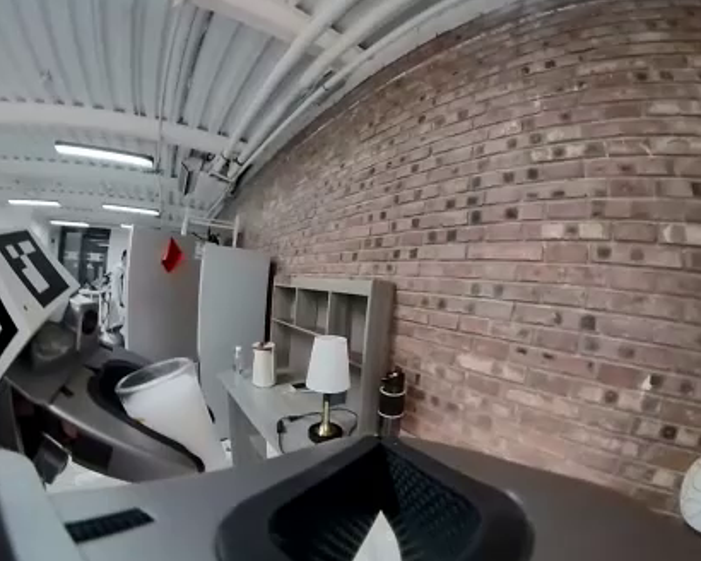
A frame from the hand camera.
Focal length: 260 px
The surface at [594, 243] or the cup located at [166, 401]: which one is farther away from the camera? the surface at [594, 243]
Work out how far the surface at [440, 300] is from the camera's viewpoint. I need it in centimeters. 84.5 cm
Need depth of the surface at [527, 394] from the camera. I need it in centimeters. 57.0 cm
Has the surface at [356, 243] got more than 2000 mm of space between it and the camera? no
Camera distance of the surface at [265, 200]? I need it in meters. 2.409 m
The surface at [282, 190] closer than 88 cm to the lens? no
